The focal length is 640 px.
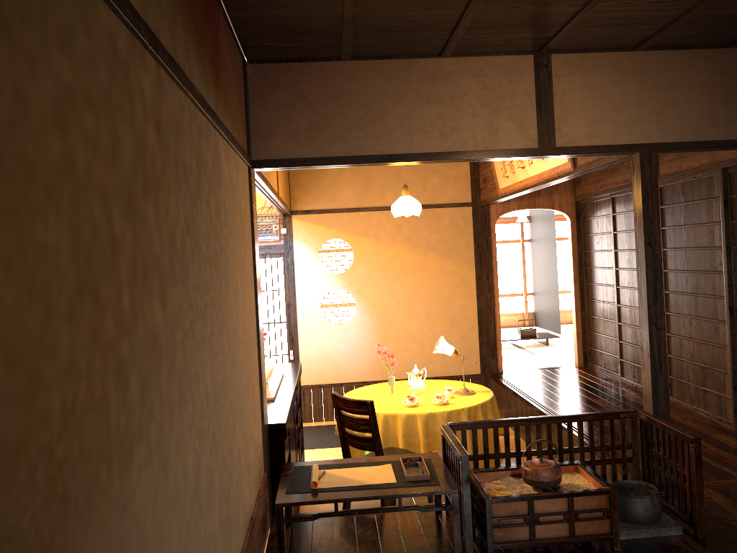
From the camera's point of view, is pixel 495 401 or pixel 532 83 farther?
pixel 495 401

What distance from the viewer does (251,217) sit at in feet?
11.6

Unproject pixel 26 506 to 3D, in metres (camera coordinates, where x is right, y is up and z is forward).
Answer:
(-0.45, -0.32, 0.83)

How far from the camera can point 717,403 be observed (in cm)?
508

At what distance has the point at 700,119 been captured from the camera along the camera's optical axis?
3.77 meters

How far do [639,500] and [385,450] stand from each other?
6.31ft

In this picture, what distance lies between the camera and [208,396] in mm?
2075

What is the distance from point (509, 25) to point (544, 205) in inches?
184

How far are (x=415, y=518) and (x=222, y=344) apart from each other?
1812mm

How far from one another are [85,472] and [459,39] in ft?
9.60

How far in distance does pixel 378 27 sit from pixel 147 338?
2.26 m

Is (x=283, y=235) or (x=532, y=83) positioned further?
(x=283, y=235)

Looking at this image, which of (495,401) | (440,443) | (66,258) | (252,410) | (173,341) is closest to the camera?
(66,258)

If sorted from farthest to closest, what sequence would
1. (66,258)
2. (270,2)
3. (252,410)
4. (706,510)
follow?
(706,510), (252,410), (270,2), (66,258)

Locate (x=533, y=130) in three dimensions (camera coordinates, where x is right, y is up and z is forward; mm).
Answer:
(959, 739, 3705)

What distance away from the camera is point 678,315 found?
18.2ft

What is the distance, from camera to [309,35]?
3.23 metres

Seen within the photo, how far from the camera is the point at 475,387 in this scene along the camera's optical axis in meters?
5.69

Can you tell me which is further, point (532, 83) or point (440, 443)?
point (440, 443)

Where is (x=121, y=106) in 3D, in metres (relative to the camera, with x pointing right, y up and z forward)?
(-0.51, 0.31, 1.32)

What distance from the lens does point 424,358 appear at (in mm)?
7578

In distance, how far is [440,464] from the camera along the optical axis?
3.44 meters

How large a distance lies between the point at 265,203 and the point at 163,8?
5753 millimetres
